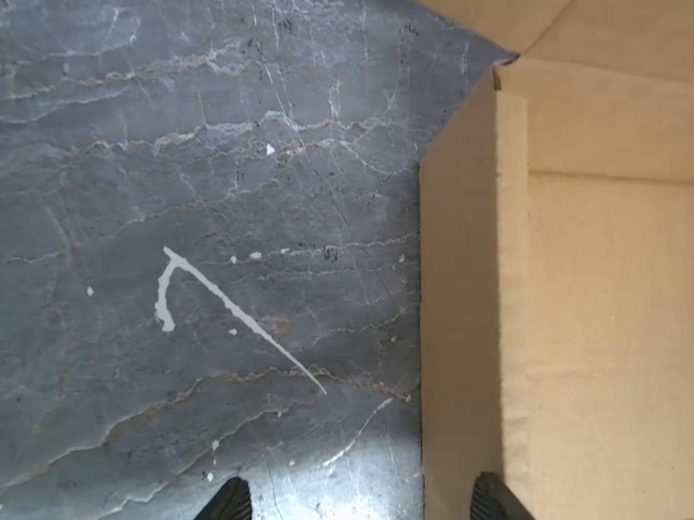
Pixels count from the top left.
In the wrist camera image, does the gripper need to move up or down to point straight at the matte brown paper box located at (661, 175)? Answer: Up.
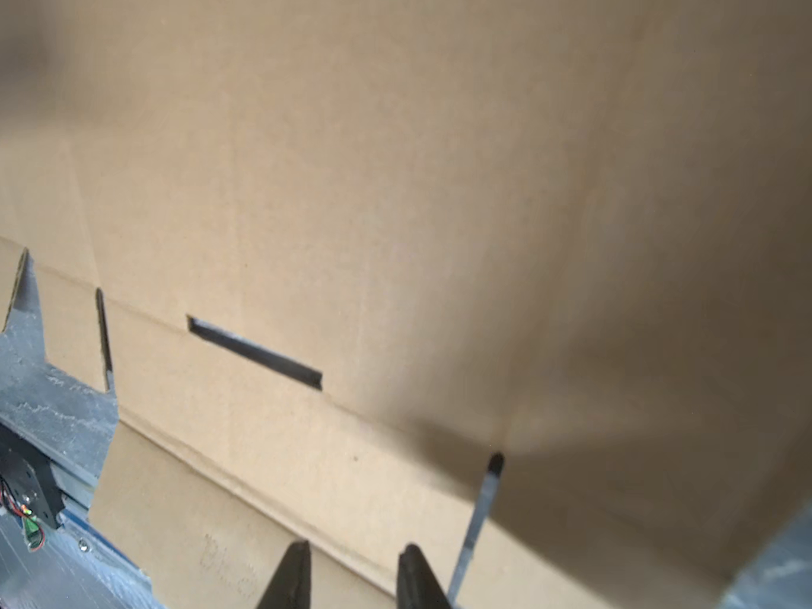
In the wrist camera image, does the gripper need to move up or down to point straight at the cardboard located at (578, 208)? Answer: Up.
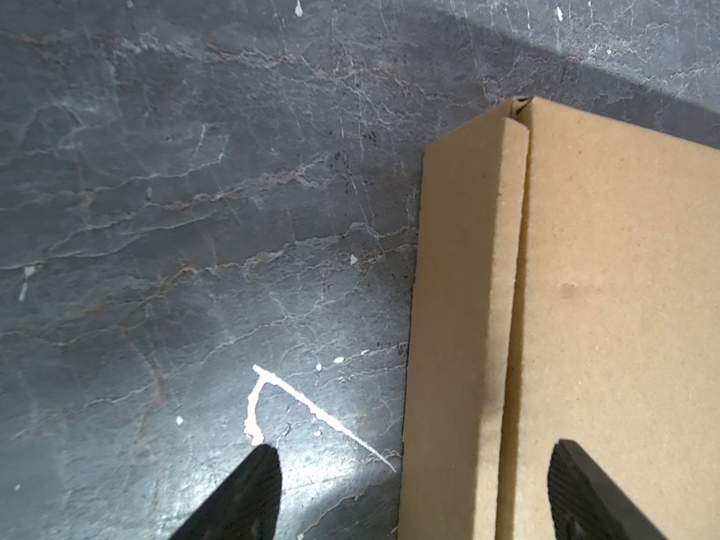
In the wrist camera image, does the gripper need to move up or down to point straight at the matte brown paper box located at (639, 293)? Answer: Up.
